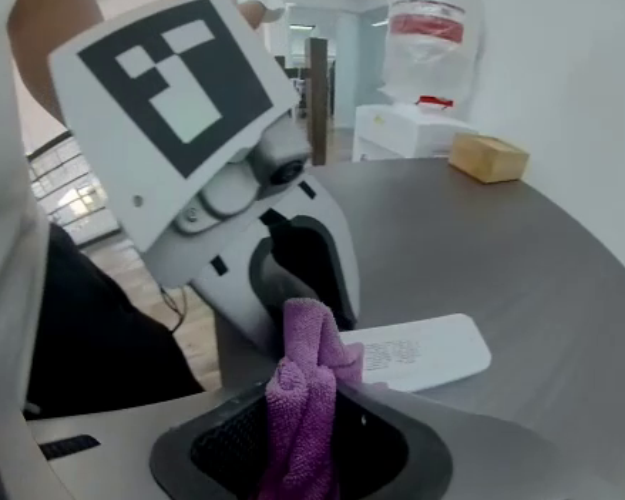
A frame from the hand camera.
Q: Estimate depth: the cloth @ x=305, y=396. Answer in millimeters. Reply in plain English.
A: The cloth @ x=305, y=396 sits 63 millimetres from the camera.
Q: From the camera, how far is the remote @ x=426, y=353? Answer in millimeters. Reply in plain English.
A: The camera sees the remote @ x=426, y=353 at a depth of 127 millimetres.
Q: How much distance separates the camera from the surface at x=375, y=208? Answer in millimeters. Reply in plain English.
A: Seen from the camera, the surface at x=375, y=208 lies at a depth of 301 millimetres.
Q: I want to know how far the surface at x=348, y=154 is from the camera. Answer in millimeters. Reply in plain English.
A: In this image, the depth of the surface at x=348, y=154 is roughly 2807 millimetres.
Q: Say which is nearer to the lens: the surface at x=114, y=241 or the surface at x=365, y=299. Reply in plain English.
A: Looking at the surface at x=114, y=241 and the surface at x=365, y=299, the camera sits closer to the surface at x=365, y=299.
